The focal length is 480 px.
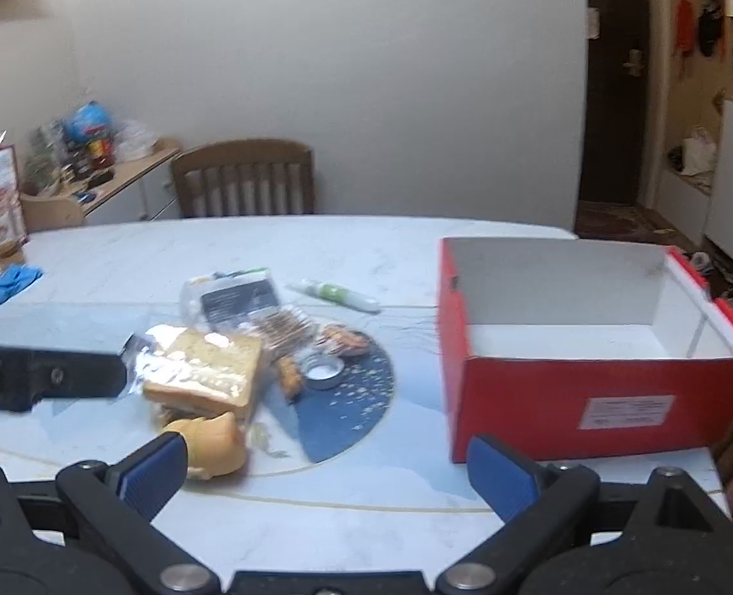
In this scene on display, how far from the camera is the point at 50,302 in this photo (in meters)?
0.64

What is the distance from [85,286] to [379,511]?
60.1cm

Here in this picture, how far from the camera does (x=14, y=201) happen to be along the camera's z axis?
830 mm

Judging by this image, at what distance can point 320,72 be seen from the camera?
1.33 metres

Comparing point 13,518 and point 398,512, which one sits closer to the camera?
point 13,518

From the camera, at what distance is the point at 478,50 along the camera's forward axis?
127.8 cm

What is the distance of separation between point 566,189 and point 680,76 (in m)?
1.98

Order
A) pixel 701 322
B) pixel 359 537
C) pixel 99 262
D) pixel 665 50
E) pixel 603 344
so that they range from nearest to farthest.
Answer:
pixel 359 537 < pixel 701 322 < pixel 603 344 < pixel 99 262 < pixel 665 50

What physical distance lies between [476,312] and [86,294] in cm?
56.4

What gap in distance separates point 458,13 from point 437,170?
1.659ft

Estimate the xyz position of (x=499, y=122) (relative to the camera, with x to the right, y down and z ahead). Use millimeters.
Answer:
(416, -541, 1388)

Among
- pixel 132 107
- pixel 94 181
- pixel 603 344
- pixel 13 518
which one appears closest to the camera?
pixel 13 518

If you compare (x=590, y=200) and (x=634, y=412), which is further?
(x=590, y=200)

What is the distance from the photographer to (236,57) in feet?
4.29

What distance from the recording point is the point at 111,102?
1.36 meters

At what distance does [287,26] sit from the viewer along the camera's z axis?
126.2 centimetres

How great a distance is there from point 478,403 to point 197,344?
0.878 feet

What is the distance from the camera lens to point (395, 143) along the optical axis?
1.44m

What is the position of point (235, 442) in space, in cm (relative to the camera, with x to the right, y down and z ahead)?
(-10.2, 11.3, 35.4)

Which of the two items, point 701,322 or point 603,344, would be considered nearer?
point 701,322

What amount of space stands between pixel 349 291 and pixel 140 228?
1.743 feet

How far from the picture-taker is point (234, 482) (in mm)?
360

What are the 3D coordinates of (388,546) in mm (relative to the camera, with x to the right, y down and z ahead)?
(18, 176, 311)
